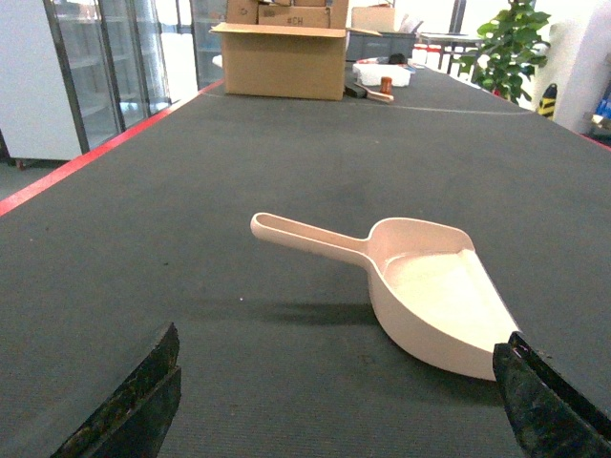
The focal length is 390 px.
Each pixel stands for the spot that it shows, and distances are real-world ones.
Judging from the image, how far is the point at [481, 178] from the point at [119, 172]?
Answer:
My estimate is 71.4 centimetres.
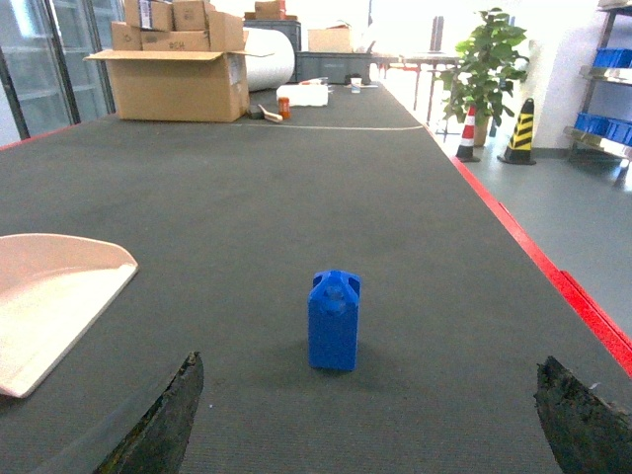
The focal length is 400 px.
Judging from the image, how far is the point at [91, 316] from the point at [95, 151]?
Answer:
My estimate is 80.2 centimetres.
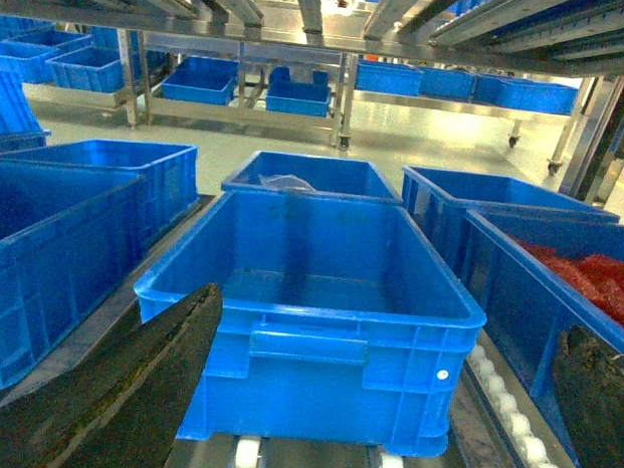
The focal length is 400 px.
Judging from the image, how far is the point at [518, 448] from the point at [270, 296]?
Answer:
My estimate is 43.0 centimetres.
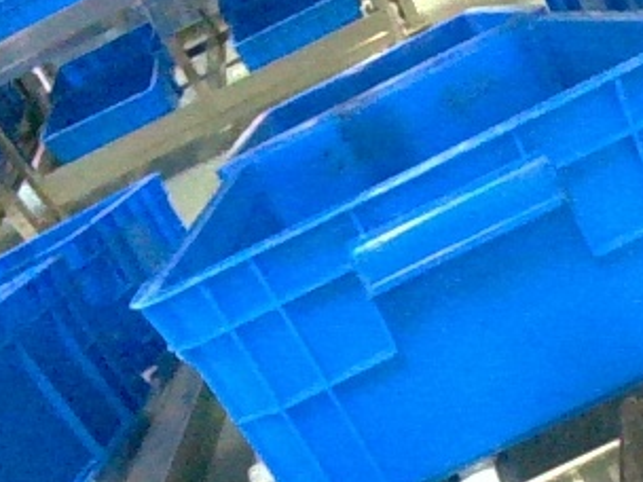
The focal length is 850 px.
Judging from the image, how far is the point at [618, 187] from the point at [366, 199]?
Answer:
My estimate is 12.2 centimetres.
